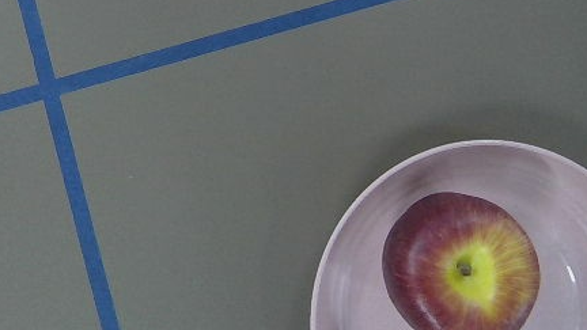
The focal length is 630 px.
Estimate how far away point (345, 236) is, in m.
0.358
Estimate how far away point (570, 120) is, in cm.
38.2
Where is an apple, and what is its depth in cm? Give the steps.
Location: (458, 260)
Edges: (409, 323), (514, 219)
Apparent size = √((514 - 409)² + (323 - 219)²) = 148 px
Actual size ≈ 7.3 cm
Depth = focal length × actual size / apparent size = 630 × 7.3 / 148 = 31.1 cm
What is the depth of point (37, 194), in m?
0.377
